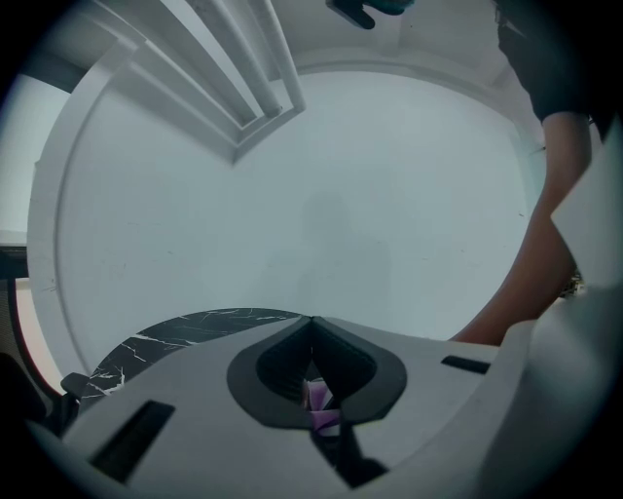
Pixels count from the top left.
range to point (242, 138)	90.4 cm
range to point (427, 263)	70.7 cm
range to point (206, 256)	85.4 cm
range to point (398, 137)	69.3 cm
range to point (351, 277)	79.5 cm
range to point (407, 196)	71.4 cm
